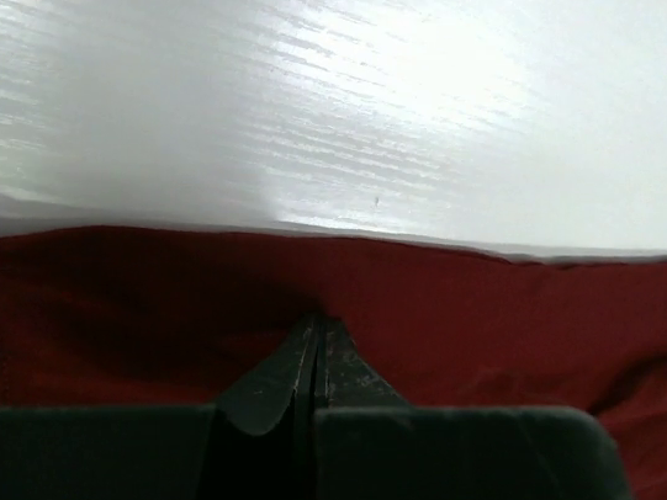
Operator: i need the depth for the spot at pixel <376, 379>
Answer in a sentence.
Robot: Looking through the camera, the spot at pixel <376, 379> is about 9.0 cm away.
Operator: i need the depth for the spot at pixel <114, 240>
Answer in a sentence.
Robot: Looking through the camera, the spot at pixel <114, 240> is about 11.8 cm away.
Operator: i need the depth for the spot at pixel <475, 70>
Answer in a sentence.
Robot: Looking through the camera, the spot at pixel <475, 70> is about 12.9 cm away.
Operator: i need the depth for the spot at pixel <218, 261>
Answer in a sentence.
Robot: Looking through the camera, the spot at pixel <218, 261> is about 13.0 cm away.
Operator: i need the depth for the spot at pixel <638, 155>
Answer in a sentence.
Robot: Looking through the camera, the spot at pixel <638, 155> is about 16.7 cm away.
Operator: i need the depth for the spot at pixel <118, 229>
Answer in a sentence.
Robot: Looking through the camera, the spot at pixel <118, 229> is about 11.7 cm away.
